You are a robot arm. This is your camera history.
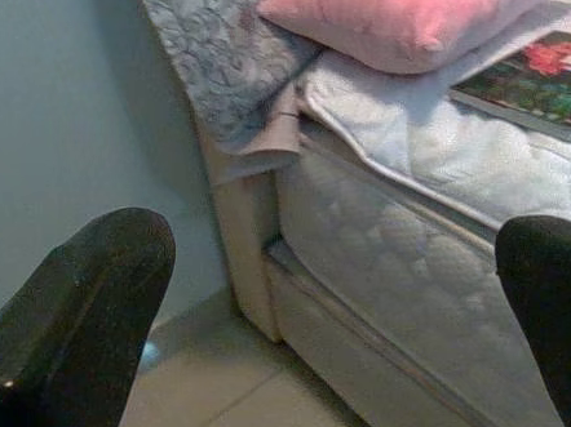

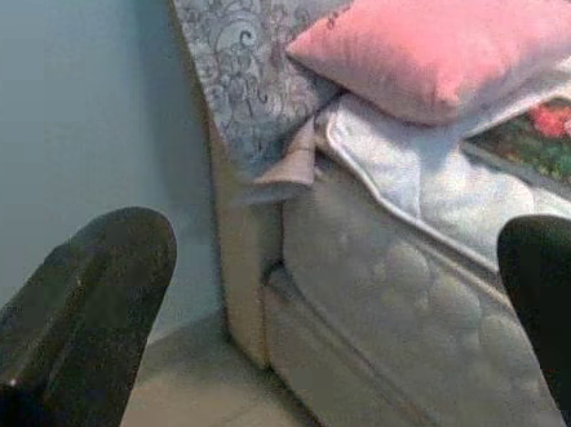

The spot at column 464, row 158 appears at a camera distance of 60 cm.
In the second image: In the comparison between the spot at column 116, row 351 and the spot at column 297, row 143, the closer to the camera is the spot at column 116, row 351.
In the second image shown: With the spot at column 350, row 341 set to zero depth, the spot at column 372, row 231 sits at -11 cm.
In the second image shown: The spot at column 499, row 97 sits 65 cm from the camera.
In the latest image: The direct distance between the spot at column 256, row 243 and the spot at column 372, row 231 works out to 28 cm.
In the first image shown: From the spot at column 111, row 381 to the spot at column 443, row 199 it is 49 cm.
